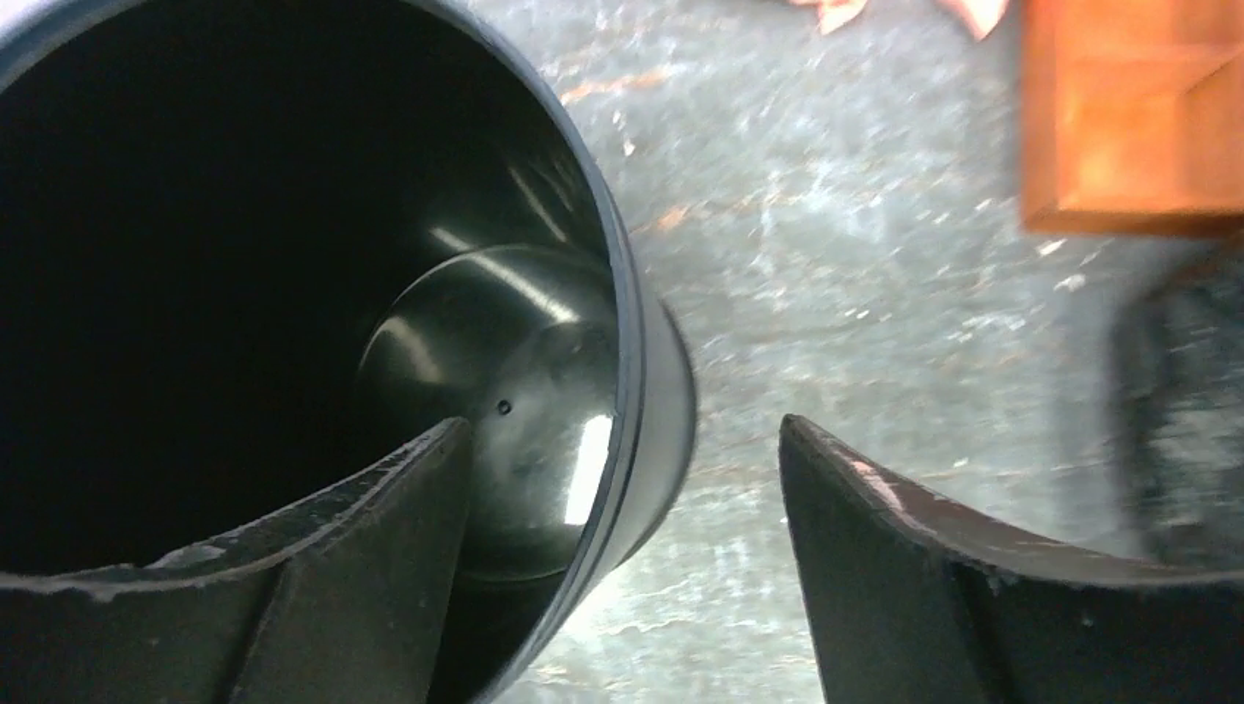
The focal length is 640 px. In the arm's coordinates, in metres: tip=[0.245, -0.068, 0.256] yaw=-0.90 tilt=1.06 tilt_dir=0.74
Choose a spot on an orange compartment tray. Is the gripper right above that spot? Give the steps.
Orange compartment tray: pixel (1130, 118)
Where the gripper would land: (670, 451)
Gap right in the image ≈ 0.278 m
Gap up in the image ≈ 0.196 m
Image right, in the arm's axes = (cos(yaw), sin(yaw)) = (cos(-0.90), sin(-0.90)) = (0.622, -0.783)
Image up, in the arm's axes = (-sin(yaw), cos(yaw)) = (0.783, 0.622)
Move = gap right * image right + gap up * image up = 0.278 * (0.622, -0.783) + 0.196 * (0.783, 0.622) = (0.326, -0.096) m
Goal = tip + move = (0.245, -0.068) + (0.326, -0.096) = (0.571, -0.164) m
Distance to move = sqrt(0.326^2 + (-0.096)^2) = 0.340 m
Lined up (within 0.02 m)? 0.340 >= 0.02, so no
